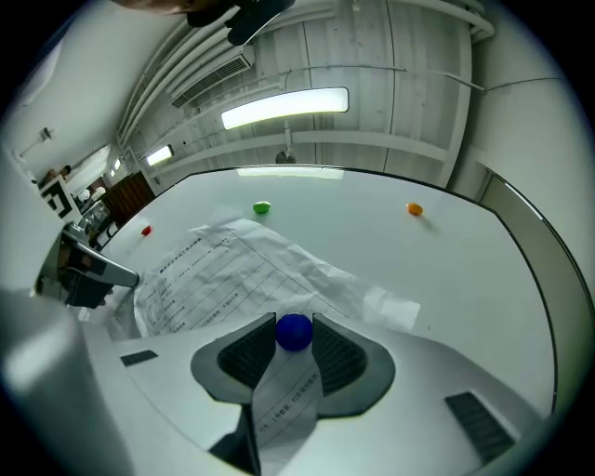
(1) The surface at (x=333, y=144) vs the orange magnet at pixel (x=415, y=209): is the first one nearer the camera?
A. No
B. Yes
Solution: A. No
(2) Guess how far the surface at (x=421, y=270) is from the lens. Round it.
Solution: 5 in.
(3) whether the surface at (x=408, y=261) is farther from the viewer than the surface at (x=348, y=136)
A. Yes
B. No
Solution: B. No
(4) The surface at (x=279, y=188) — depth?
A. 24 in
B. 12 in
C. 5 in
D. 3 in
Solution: B. 12 in
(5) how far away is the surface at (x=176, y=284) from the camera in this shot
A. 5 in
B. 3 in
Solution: A. 5 in
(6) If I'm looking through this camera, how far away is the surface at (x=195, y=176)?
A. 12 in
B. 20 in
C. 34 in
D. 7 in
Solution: B. 20 in
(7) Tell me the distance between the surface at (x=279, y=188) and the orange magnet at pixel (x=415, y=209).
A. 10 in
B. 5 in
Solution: A. 10 in
